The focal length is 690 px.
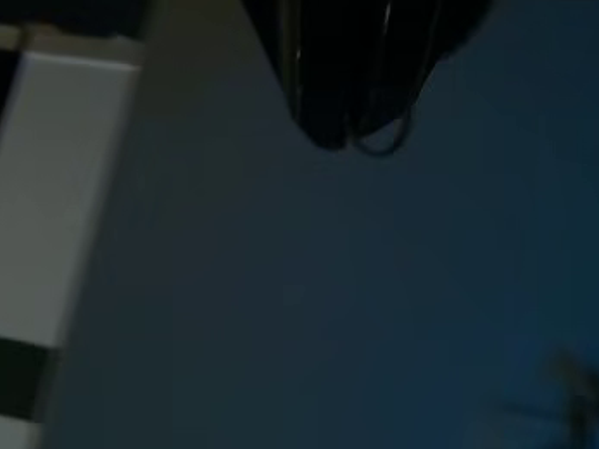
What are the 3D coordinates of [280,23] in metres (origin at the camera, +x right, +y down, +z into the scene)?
(-0.002, -0.022, 0.076)

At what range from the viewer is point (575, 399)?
197mm

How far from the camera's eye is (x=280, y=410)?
0.667ft

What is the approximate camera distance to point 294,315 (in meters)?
0.208

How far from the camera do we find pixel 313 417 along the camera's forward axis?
20.2cm

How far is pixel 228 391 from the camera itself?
0.206 meters

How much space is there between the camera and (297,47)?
78 mm

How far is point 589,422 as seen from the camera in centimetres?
19.6

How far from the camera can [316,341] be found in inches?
8.11

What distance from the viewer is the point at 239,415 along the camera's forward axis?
0.204 meters
